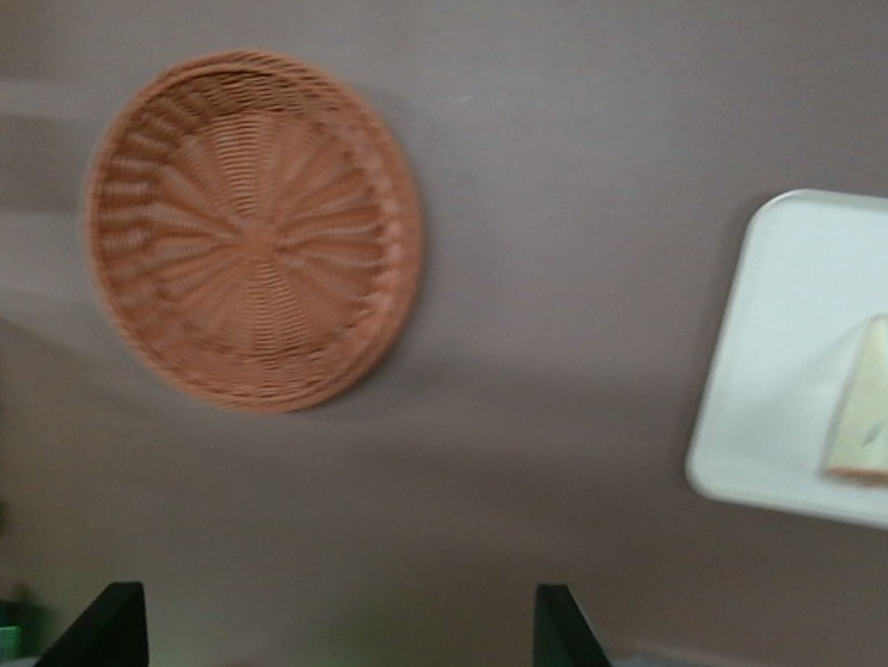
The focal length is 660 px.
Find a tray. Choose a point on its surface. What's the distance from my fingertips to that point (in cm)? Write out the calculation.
Where the fingertips would meet: pixel (345, 594), depth: about 16.3 cm
Tray: pixel (798, 340), depth: about 54.9 cm
Ahead = object depth - fingertip depth = 54.9 - 16.3 = 38.6 cm
Right of the fingertips: about 35.0 cm
Down from the fingertips: about -8.8 cm
Straight-line distance = sqrt(ahead^2 + right^2 + down^2) = sqrt(38.6^2 + 35.0^2 + (-8.8)^2) = 52.8 cm
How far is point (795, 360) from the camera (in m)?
0.554
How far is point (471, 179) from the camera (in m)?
0.559
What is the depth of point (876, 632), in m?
0.604
